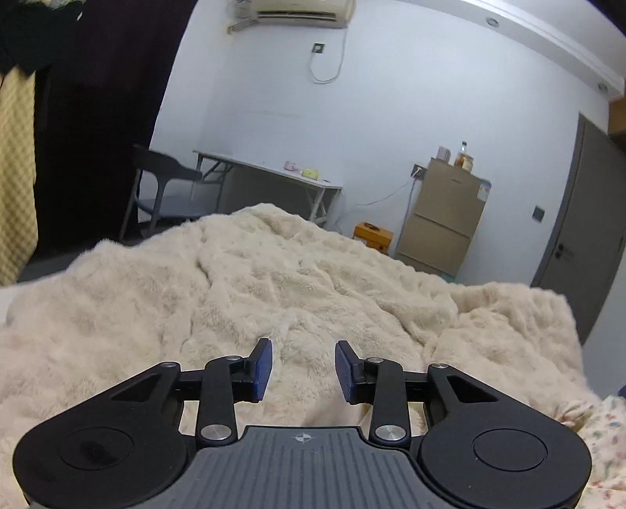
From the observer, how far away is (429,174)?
140.2 cm

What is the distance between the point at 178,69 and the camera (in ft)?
5.03

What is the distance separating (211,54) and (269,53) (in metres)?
0.46

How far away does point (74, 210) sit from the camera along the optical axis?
1210mm

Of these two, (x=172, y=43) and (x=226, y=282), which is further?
(x=172, y=43)

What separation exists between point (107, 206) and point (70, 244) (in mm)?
315

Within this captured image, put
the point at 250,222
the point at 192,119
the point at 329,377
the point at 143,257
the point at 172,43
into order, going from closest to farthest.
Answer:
1. the point at 329,377
2. the point at 143,257
3. the point at 250,222
4. the point at 172,43
5. the point at 192,119

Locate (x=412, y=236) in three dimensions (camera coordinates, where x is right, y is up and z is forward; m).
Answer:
(0.586, 0.226, 1.503)

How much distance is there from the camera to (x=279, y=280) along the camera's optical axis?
68.9cm

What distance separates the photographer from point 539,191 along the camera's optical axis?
4.755 feet

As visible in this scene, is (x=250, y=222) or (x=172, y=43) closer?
(x=250, y=222)

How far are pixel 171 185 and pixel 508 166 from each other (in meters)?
2.34

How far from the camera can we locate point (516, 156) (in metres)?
1.45

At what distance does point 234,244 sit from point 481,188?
1295 mm

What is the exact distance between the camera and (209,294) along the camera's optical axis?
20.83 inches

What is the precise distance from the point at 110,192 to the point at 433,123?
2051 mm

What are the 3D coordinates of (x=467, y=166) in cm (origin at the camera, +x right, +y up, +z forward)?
(90.5, 61.5, 135.5)

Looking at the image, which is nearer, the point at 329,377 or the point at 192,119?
the point at 329,377

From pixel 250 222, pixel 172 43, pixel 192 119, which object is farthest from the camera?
pixel 192 119

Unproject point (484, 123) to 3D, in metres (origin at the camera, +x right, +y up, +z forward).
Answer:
(1.193, 1.024, 1.470)

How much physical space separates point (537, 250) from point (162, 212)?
233.8 centimetres

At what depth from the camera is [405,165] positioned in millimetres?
1737

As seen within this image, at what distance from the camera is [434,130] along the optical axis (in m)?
1.60
